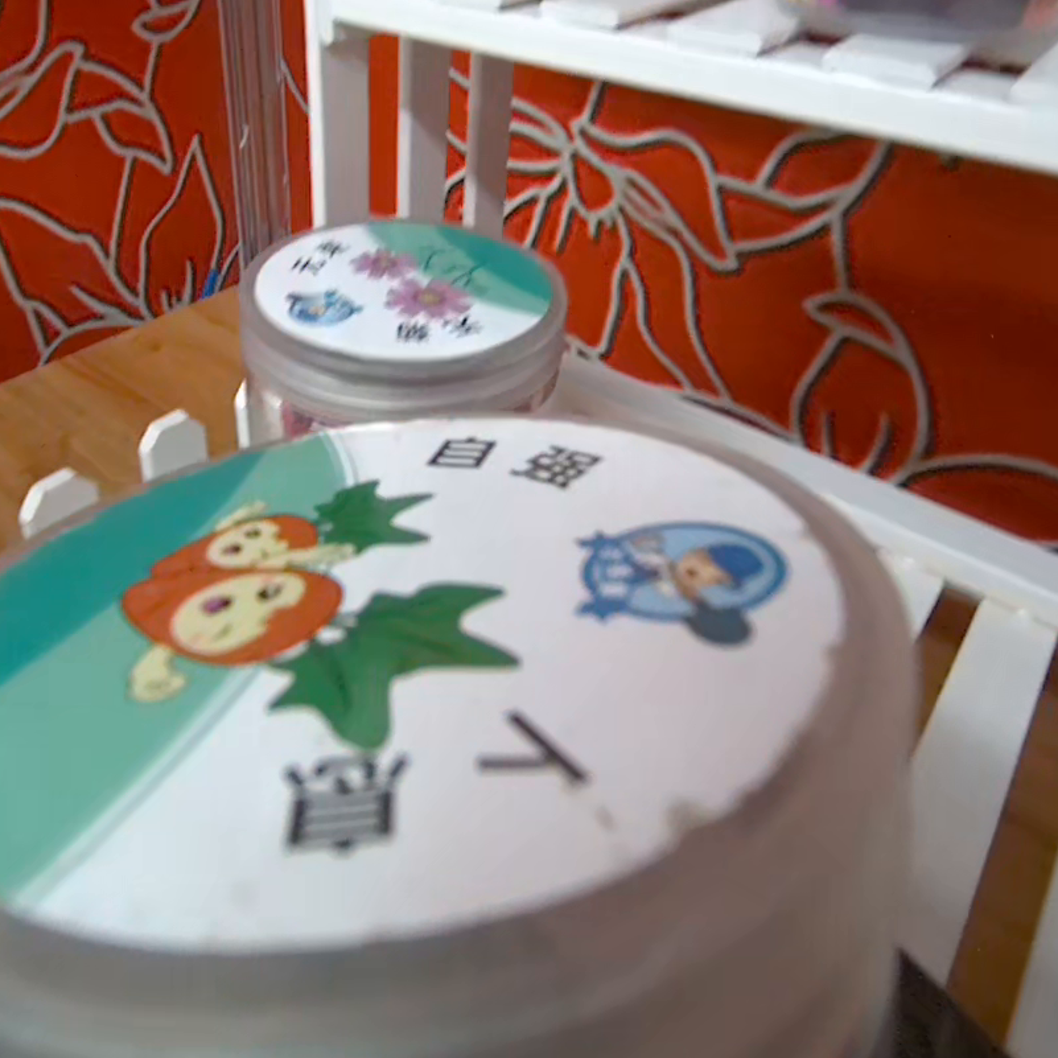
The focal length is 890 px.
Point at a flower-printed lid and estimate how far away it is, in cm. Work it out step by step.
Pixel: (381, 289)
Opposite edges: (251, 293), (560, 293)
Size in the image = 560 - 251 = 309 px
True size ≈ 7.7 cm
Distance from the camera = focal length · true size / size in the image = 890 · 7.7 / 309 = 22.2 cm
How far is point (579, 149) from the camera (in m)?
0.558
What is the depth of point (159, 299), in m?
0.761
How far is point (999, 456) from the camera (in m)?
0.447
